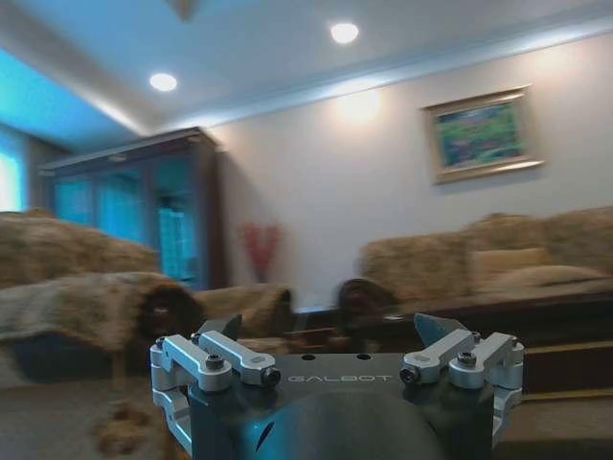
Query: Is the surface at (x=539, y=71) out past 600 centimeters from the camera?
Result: No
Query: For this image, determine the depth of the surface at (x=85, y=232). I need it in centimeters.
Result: It's roughly 149.3 centimeters from the lens.
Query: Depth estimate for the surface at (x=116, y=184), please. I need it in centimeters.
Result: Roughly 328.5 centimeters from the viewpoint.
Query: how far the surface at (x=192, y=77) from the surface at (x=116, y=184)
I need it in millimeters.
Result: My estimate is 1139 millimeters.
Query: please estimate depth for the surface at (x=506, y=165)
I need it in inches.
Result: About 115.2 inches from the camera.
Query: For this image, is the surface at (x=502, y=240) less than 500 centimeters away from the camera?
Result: Yes
